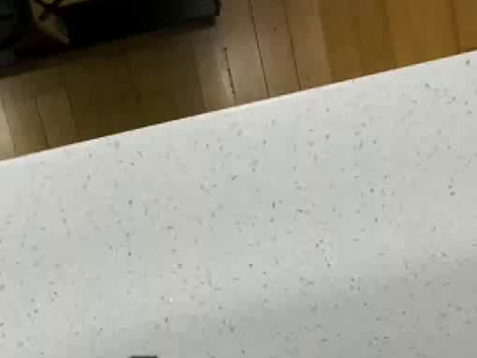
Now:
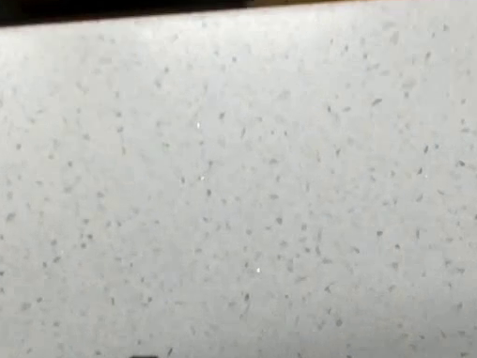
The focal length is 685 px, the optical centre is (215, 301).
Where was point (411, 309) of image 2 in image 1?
[283, 313]
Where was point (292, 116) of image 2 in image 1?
[179, 195]
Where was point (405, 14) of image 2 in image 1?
[246, 116]
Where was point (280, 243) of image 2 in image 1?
[184, 281]
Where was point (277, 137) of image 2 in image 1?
[171, 210]
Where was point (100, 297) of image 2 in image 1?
[69, 331]
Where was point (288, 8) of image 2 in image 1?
[165, 125]
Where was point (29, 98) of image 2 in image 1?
[3, 208]
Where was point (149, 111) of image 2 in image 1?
[83, 205]
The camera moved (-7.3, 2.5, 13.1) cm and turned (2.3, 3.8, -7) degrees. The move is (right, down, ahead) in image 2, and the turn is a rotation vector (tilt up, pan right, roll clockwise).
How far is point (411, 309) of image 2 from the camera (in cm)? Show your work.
Match in image 1: (283, 313)
Lens distortion: small
Without the rotation = (283, 313) rotated by (-2.3, -3.8, 7) degrees = (234, 346)
Parallax in x = 234 - 411 = -177 px
Pixels from centre = 234 - 215 = 19 px
Depth = (focal length · move right - pixels from centre · move ahead) / parallax = (685 · (-7.3) - 19 · 13.1) / (-177) = (-5000.5 - 248.9) / (-177) = -5249.4 / (-177) = 29.7 cm
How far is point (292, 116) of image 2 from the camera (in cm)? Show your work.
Match in image 1: (179, 195)
Lens distortion: small
Without the rotation = (179, 195) rotated by (-2.3, -3.8, 7) degrees = (145, 216)
Parallax in x = 145 - 292 = -147 px
Pixels from centre = 145 - 215 = -70 px
Depth = (focal length · move right - pixels from centre · move ahead) / parallax = (685 · (-7.3) - (-70) · 13.1) / (-147) = (-5000.5 - (-917)) / (-147) = -4083.5 / (-147) = 27.8 cm
